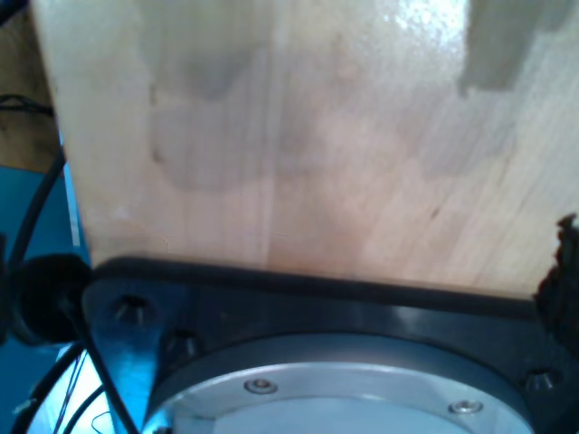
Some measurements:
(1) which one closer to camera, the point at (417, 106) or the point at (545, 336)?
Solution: The point at (417, 106).
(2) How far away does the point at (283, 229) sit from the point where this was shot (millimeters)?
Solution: 128 millimetres.
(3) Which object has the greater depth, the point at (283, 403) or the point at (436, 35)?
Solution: The point at (283, 403).
